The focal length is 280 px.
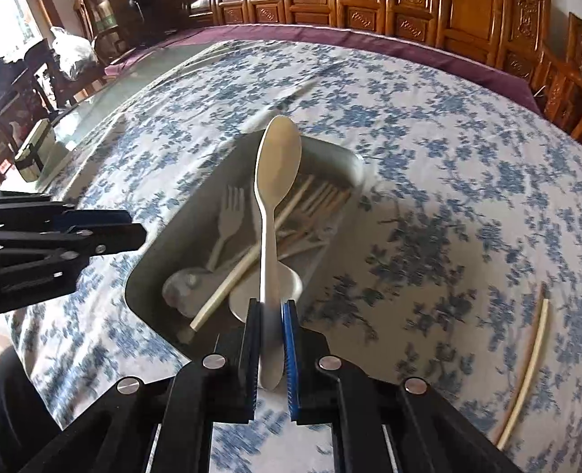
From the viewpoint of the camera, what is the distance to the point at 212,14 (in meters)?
1.169

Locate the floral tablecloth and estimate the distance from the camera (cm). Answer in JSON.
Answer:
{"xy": [452, 172], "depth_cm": 28.7}

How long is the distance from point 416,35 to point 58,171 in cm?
128.2

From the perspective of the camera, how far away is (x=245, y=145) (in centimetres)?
25.9

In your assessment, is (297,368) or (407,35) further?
(407,35)

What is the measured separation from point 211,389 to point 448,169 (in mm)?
331

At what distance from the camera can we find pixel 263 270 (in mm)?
132

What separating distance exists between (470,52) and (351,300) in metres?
1.173

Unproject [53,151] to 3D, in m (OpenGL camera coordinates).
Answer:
(-0.549, 0.206, -0.443)

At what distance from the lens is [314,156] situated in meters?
0.260

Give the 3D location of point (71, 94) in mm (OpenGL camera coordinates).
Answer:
(-1314, 888, -1116)

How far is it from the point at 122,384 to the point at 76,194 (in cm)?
40.2

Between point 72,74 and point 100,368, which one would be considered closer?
point 100,368

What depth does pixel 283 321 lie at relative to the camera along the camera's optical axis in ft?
0.365

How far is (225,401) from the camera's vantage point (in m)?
0.065

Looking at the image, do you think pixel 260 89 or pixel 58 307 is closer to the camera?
pixel 58 307

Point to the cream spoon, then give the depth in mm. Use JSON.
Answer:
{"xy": [275, 189], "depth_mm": 156}

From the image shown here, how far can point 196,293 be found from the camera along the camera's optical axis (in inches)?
7.99

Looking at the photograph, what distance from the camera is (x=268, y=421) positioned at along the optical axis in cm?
17.1
